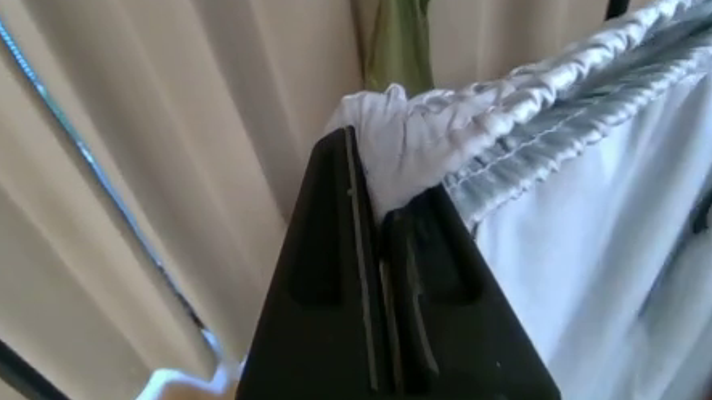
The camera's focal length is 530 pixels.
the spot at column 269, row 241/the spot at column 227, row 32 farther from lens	The spot at column 269, row 241
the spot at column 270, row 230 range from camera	947 mm
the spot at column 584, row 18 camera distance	829 mm
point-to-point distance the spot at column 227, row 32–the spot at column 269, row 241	431 mm
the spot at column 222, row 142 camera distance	764 mm
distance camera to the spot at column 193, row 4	590 mm
